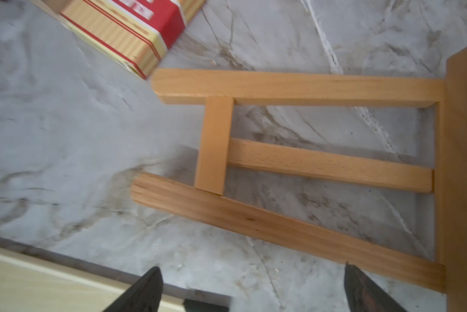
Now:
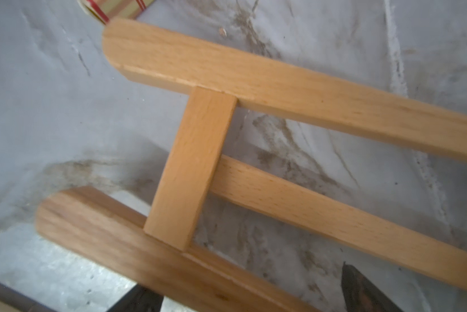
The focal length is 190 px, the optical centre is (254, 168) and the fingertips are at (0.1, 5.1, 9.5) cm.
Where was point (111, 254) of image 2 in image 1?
[177, 205]
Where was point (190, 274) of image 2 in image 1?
[228, 208]
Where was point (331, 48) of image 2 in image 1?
[286, 57]
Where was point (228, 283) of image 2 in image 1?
[252, 209]
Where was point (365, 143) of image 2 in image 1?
[322, 110]
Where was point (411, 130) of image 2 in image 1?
[344, 92]
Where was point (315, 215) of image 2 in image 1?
[299, 162]
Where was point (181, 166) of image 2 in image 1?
[209, 144]
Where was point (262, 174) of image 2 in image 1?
[258, 143]
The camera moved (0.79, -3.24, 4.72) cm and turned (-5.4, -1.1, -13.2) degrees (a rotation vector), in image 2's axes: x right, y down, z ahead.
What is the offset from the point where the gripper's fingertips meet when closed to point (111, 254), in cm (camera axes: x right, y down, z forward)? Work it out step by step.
Same point in image 1: (177, 205)
Lens distortion: small
With the camera's turn undone = (177, 205) rotated by (5.4, 1.1, 13.2) degrees = (178, 169)
Disparity in y = 169 - 254 = -85 px
Pixels from centre = 169 - 168 = 1 px
Depth = (focal length · move down - pixels from centre · move ahead) / disparity = (190 · (-3.24) - 1 · 4.72) / (-85) = (-615.6 - 4.72) / (-85) = -620.32 / (-85) = 7.3 cm
Right of the camera ≈ -5.5 cm
Down from the camera ≈ 3.1 cm
From the fingertips = (right, down, depth) - fingertips = (-5.5, 3.1, 7.3) - (0.1, 5.1, 9.5) = (-5.6, -2.0, -2.2) cm
Would closing now pinch that exact spot? no
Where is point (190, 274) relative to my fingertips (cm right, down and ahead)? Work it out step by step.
Same point in image 1: (228, 208)
Lens distortion: small
With the camera's turn undone = (228, 208) rotated by (5.4, 1.1, 13.2) degrees = (226, 183)
Disparity in y = 183 - 274 = -91 px
Pixels from centre = 183 - 168 = 15 px
Depth = (focal length · move down - pixels from centre · move ahead) / disparity = (190 · (-3.24) - 15 · 4.72) / (-91) = (-615.6 - 70.8) / (-91) = -686.4 / (-91) = 7.5 cm
Right of the camera ≈ -2.5 cm
Down from the camera ≈ 3.9 cm
From the fingertips = (right, down, depth) - fingertips = (-2.5, 3.9, 7.5) - (0.1, 5.1, 9.5) = (-2.6, -1.2, -2.0) cm
Would closing now pinch that exact spot? no
